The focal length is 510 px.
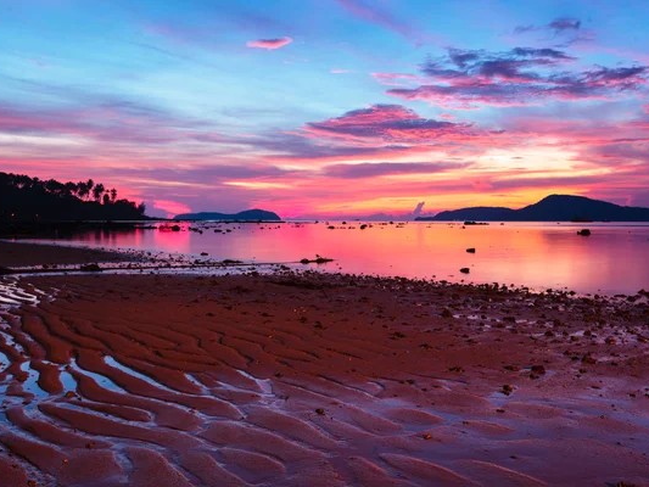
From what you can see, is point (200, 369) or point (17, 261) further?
point (17, 261)

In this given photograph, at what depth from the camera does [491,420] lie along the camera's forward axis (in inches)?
266

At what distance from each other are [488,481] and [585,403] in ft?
11.0

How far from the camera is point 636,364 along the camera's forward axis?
981cm

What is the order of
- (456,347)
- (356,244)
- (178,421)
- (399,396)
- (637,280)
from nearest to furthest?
(178,421) → (399,396) → (456,347) → (637,280) → (356,244)

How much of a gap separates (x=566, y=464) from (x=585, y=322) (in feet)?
34.2

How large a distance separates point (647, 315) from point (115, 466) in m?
16.6

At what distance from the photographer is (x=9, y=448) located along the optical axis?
5544mm

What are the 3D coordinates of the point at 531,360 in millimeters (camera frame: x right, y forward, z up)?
(4121, 10043, -2342)

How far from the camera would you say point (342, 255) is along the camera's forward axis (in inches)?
1918

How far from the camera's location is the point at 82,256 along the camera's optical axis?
120 ft

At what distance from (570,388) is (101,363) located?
802 centimetres

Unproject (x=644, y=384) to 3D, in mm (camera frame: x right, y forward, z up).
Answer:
(5432, 8540, -2388)

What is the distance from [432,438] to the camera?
6055mm

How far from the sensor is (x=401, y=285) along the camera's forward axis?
23392mm

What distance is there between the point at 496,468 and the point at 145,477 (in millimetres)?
3564

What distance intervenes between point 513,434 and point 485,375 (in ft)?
8.95

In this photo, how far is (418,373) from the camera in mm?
9025

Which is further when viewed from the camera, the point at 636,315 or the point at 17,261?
the point at 17,261

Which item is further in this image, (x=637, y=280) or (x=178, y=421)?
(x=637, y=280)

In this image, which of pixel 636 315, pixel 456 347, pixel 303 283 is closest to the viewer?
pixel 456 347

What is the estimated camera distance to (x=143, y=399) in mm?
7229

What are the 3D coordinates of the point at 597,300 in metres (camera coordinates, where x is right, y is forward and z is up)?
(11.05, 20.41, -2.30)
